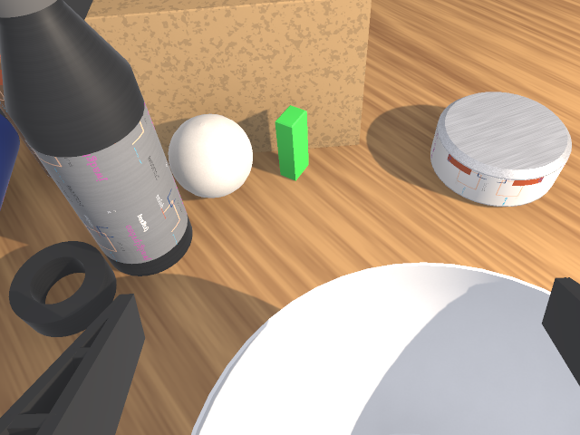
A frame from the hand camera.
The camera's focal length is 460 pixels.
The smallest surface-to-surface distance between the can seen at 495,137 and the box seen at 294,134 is 8.9cm.
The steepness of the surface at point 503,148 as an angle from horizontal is 0 degrees.
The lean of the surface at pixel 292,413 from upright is 34 degrees.
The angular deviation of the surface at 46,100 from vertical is 24 degrees.
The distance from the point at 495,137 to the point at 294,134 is 13.2cm.
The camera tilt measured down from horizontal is 52 degrees.
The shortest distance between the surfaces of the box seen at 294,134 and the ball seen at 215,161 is 1.8cm.
